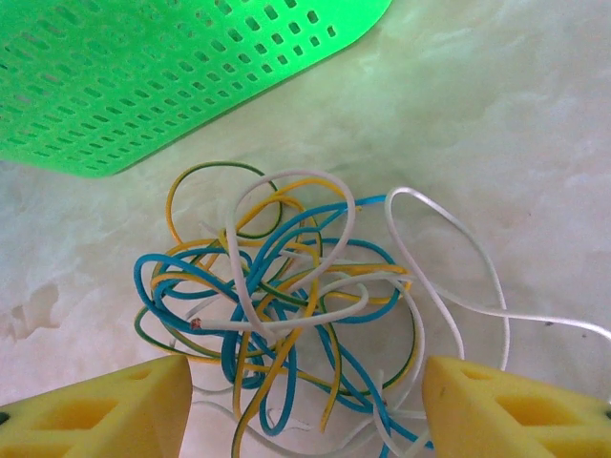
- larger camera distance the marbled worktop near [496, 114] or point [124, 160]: point [124, 160]
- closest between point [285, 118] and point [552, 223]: point [552, 223]
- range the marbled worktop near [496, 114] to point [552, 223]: 4.1 cm
